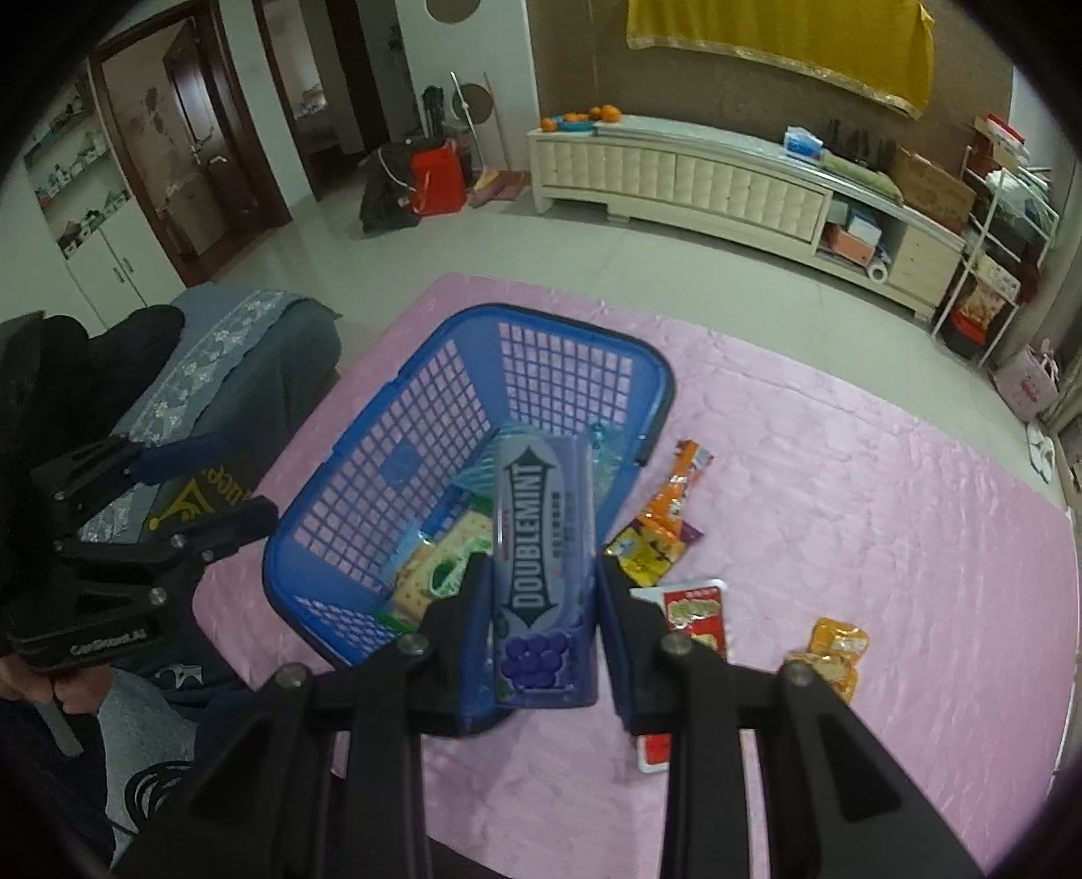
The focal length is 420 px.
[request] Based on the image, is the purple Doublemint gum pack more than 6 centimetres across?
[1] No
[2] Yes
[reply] [1]
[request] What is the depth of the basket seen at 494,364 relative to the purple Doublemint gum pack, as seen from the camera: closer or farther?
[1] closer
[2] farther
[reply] [2]
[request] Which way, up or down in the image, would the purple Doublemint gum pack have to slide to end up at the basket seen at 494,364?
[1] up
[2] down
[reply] [1]
